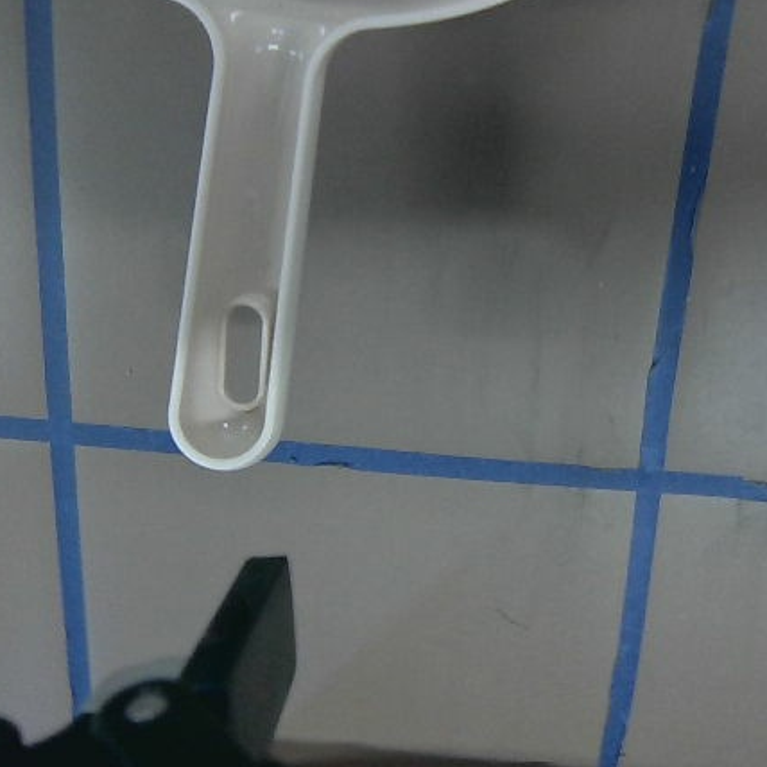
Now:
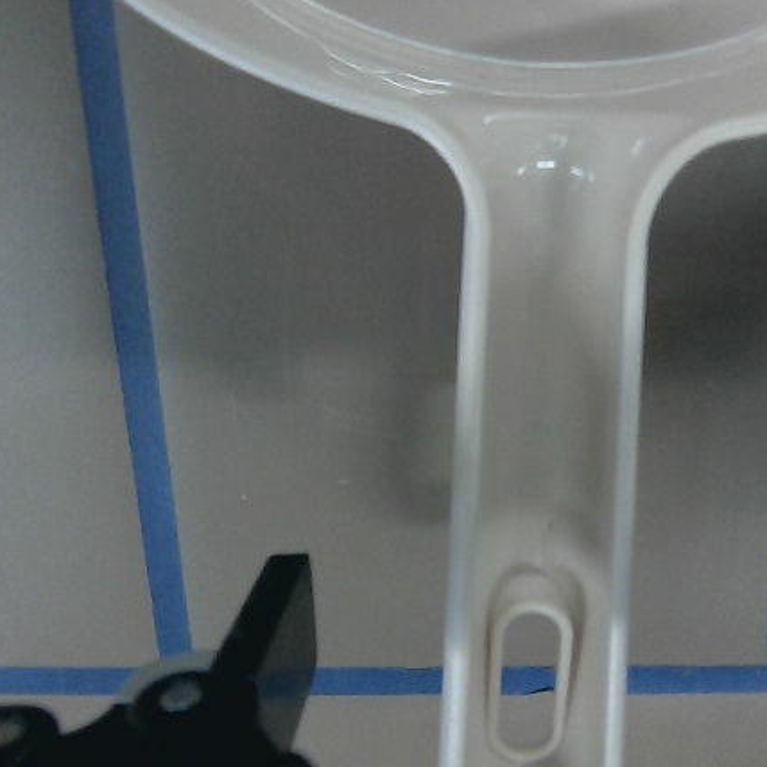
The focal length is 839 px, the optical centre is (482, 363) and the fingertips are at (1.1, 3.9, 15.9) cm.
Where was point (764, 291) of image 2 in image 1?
[478, 174]
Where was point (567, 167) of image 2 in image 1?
[286, 50]
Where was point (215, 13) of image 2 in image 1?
out of view
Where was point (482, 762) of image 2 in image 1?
[209, 404]
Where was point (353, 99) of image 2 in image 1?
out of view
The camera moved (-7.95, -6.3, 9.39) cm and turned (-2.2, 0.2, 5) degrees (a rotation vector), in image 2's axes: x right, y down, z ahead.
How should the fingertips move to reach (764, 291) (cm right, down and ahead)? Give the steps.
Match in image 1: (478, 174)
Lens distortion: small
Corrected for the turn = (478, 174) rotated by (2.2, -0.2, -5) degrees = (457, 141)
Disparity in x = 457 - 764 = -307 px
Pixels from centre = 457 - 482 = -25 px
Depth = (focal length × move right - pixels from centre × move ahead) / disparity = (839 × (-7.95) - (-25) × 9.39) / (-307) = (-6670.05 - (-234.75)) / (-307) = -6435.3 / (-307) = 21.0 cm
Right of the camera = (x - centre x) × depth / focal length = (764 - 482) × 21.0 / 839 = 7.1 cm
Down from the camera = (y - centre y) × depth / focal length = (291 - 363) × 21.0 / 839 = -1.8 cm
From the fingertips = (right, down, depth) - fingertips = (7.1, -1.8, 21.0) - (1.1, 3.9, 15.9) = (6.0, -5.7, 5.1) cm
Between the fingers? no
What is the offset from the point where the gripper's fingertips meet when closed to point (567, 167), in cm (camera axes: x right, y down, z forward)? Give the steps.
Match in image 1: (286, 50)
Lens distortion: small
Corrected for the turn = (286, 50) rotated by (2.2, -0.2, -5) degrees = (252, 31)
Disparity in x = 252 - 567 = -315 px
Pixels from centre = 252 - 482 = -230 px
Depth = (focal length × move right - pixels from centre × move ahead) / disparity = (839 × (-7.95) - (-230) × 9.39) / (-315) = (-6670.05 - (-2159.7)) / (-315) = -4510.35 / (-315) = 14.3 cm
Right of the camera = (x - centre x) × depth / focal length = (567 - 482) × 14.3 / 839 = 1.4 cm
Down from the camera = (y - centre y) × depth / focal length = (167 - 363) × 14.3 / 839 = -3.3 cm
From the fingertips = (right, down, depth) - fingertips = (1.4, -3.3, 14.3) - (1.1, 3.9, 15.9) = (0.3, -7.2, -1.6) cm
Between the fingers? no
